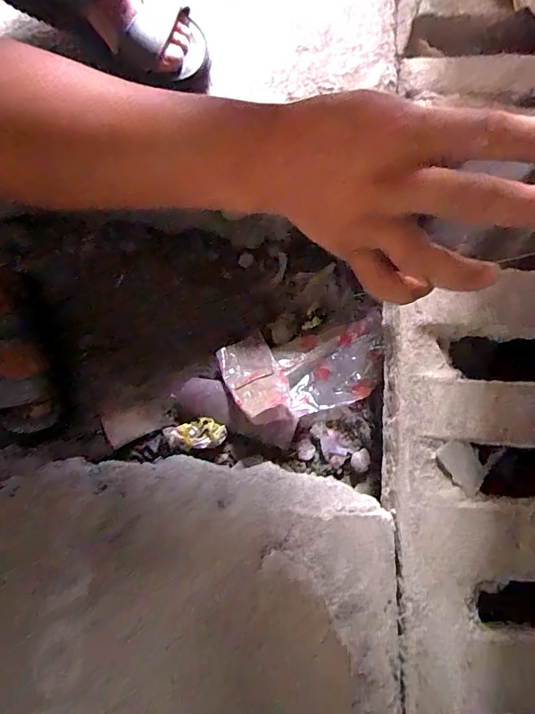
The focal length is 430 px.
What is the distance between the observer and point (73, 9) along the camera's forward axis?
445mm

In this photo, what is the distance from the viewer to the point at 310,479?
0.47 meters

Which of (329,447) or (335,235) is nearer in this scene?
(335,235)

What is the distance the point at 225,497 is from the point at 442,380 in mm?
249

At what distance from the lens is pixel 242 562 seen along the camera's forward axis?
14.33 inches

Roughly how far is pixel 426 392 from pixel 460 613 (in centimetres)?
19.9

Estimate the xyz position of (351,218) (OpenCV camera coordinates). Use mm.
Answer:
(47, -78, 238)

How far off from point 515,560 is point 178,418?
41.5cm

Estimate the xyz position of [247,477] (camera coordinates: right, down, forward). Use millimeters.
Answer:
(-21, 128, 451)

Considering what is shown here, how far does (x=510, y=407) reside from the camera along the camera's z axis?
1.381 ft

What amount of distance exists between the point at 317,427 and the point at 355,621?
0.816 feet

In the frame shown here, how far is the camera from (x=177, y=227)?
640mm

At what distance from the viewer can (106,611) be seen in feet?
1.12

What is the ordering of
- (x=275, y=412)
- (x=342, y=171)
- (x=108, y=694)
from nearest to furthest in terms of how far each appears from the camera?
(x=342, y=171) < (x=108, y=694) < (x=275, y=412)

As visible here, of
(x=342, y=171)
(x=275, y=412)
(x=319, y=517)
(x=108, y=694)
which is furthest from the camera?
(x=275, y=412)

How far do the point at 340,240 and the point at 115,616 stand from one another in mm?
334

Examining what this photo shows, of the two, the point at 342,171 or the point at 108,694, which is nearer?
the point at 342,171

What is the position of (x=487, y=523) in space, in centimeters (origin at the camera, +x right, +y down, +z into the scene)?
(20.8, 15.7, 40.2)

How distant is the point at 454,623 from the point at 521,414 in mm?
203

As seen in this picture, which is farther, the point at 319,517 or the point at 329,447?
the point at 329,447

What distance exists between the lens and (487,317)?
0.45 meters

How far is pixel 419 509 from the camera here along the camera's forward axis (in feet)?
1.31

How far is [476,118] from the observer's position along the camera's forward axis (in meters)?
0.20
